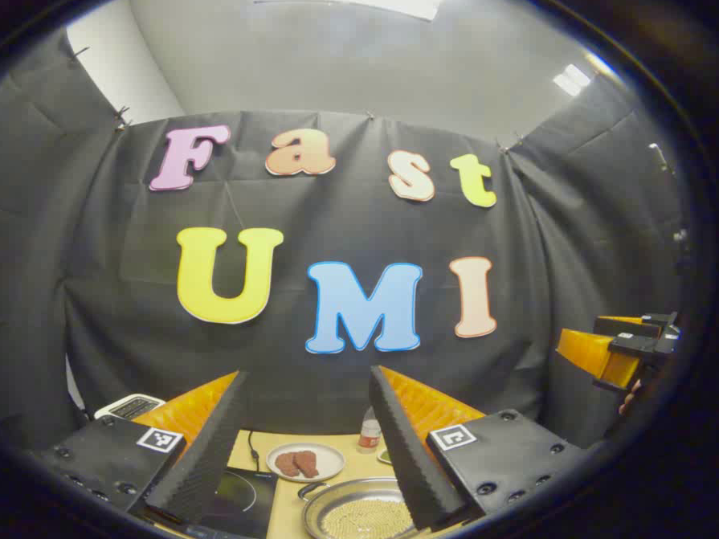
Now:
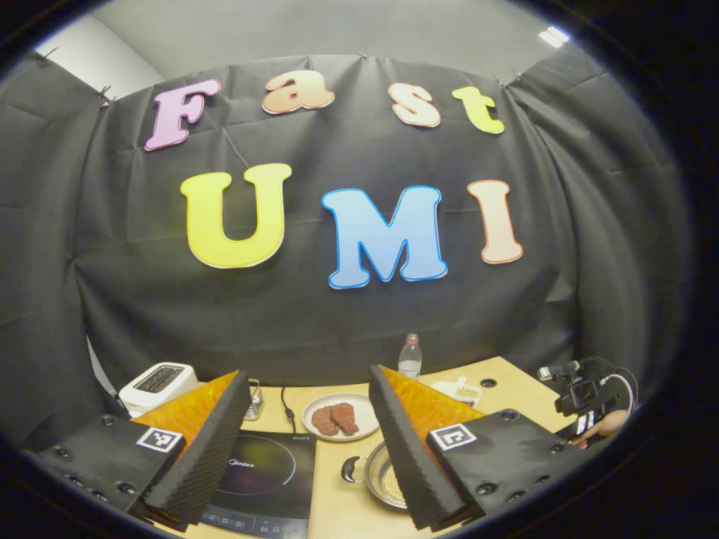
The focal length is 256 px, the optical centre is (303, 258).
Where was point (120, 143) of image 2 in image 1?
[128, 175]
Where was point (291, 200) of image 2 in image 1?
[280, 265]
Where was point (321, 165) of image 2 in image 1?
[313, 234]
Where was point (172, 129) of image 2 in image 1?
[177, 173]
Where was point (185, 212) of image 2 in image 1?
[178, 261]
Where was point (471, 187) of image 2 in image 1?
[454, 264]
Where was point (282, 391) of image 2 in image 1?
[250, 435]
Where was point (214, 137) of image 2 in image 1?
[215, 190]
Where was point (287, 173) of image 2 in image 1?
[279, 240]
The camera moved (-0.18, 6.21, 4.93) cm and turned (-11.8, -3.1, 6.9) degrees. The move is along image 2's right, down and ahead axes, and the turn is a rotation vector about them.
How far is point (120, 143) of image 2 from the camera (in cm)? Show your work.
Match in image 1: (128, 175)
Lens distortion: too large to triangulate
Depth by eye ≈ 78.6 cm
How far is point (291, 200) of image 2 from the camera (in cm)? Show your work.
Match in image 1: (280, 265)
Lens distortion: too large to triangulate
Depth by eye ≈ 74.7 cm
